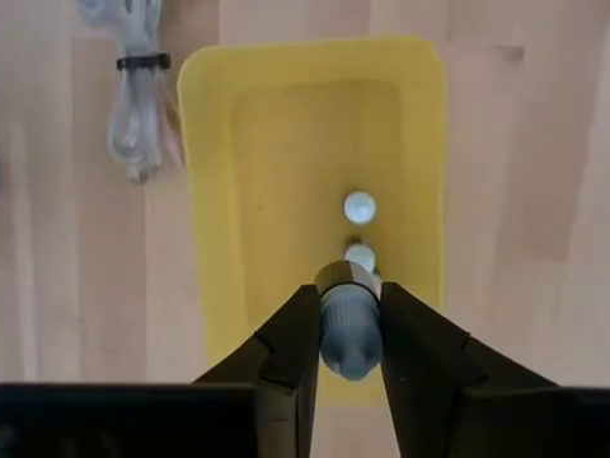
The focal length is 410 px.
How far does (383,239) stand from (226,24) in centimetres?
16.4

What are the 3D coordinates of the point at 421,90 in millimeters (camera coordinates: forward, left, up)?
(250, -71, 84)

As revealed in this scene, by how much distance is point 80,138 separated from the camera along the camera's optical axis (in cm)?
26.8

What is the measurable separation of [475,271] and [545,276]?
0.148ft

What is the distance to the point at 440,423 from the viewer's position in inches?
2.48

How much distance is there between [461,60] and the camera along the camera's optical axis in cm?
24.5

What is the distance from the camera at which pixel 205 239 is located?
0.273 m

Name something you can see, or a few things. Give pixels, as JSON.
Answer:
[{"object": "bundled clear cable", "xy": [137, 94]}]

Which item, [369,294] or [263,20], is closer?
[369,294]

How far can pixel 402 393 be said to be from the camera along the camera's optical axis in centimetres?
8.1

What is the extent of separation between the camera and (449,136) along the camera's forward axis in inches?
9.96

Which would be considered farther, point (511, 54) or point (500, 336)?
point (500, 336)

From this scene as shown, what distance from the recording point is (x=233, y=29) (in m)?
0.252

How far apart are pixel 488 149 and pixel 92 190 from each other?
0.839 feet

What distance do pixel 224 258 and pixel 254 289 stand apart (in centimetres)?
2.9

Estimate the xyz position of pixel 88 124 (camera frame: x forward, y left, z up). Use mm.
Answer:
(267, 140, 68)

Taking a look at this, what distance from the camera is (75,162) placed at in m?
0.271

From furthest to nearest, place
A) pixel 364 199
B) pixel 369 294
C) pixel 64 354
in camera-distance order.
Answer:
pixel 64 354 → pixel 364 199 → pixel 369 294
